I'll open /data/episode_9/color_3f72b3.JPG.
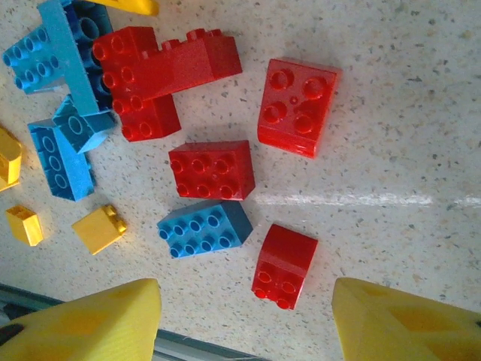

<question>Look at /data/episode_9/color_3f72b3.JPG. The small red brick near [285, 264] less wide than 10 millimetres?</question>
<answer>No</answer>
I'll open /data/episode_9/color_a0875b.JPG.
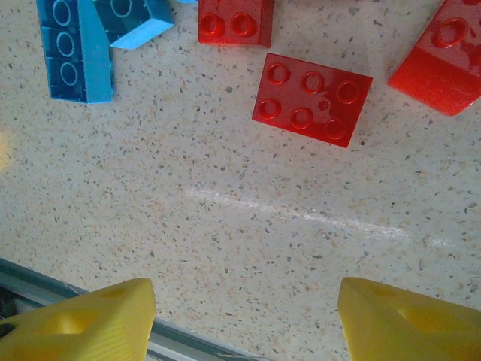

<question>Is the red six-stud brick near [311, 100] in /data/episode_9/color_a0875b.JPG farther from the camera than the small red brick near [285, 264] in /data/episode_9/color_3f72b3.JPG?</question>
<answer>No</answer>
